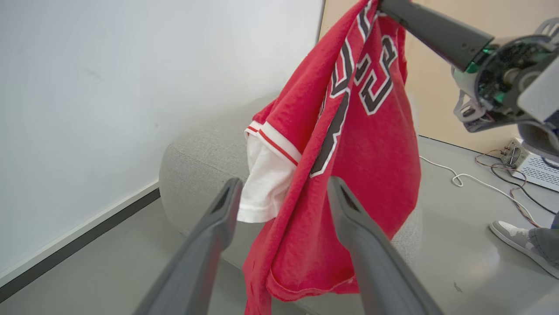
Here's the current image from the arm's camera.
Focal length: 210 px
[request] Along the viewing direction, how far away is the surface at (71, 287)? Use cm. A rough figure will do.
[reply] 49 cm.
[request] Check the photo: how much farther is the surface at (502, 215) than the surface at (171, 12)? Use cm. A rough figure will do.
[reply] 30 cm.
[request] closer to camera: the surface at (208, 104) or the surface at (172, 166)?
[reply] The surface at (172, 166).
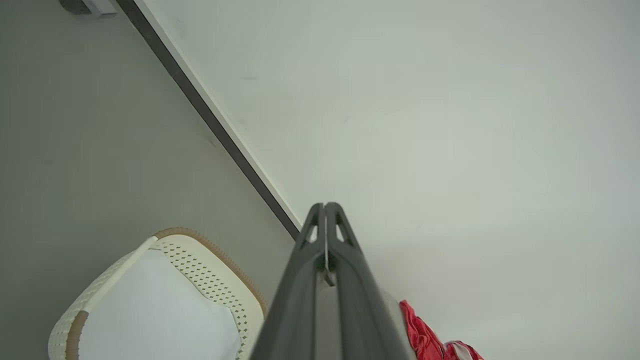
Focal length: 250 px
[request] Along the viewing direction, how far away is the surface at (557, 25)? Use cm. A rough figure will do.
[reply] 46 cm.
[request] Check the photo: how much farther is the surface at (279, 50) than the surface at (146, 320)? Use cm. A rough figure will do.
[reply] 20 cm.
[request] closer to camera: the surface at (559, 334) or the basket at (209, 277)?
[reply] The basket at (209, 277).
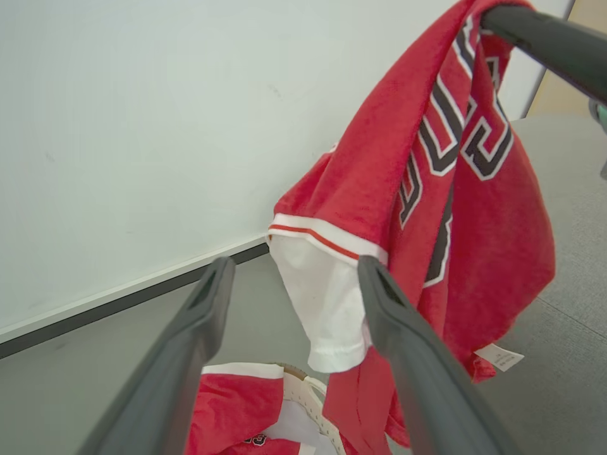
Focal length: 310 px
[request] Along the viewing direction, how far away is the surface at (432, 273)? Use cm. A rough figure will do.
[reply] 17 cm.
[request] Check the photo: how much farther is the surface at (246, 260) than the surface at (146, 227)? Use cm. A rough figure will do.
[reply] 20 cm.
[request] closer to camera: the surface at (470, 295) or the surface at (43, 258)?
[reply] The surface at (470, 295).
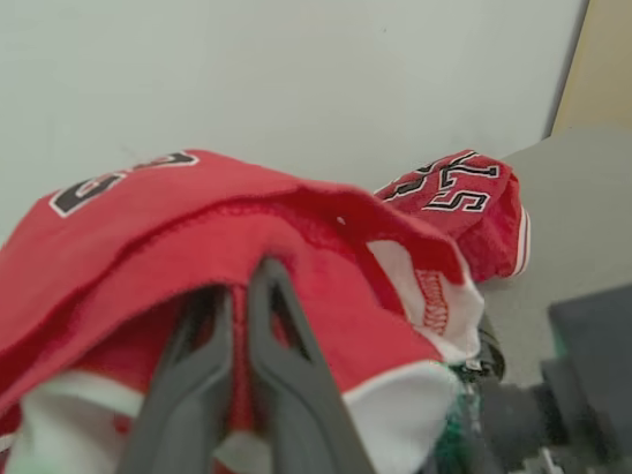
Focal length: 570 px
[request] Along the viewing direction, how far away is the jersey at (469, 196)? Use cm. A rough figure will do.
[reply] 61 cm.
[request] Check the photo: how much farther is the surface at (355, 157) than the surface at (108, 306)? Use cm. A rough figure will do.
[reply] 103 cm.
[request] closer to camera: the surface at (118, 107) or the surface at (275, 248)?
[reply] The surface at (275, 248).
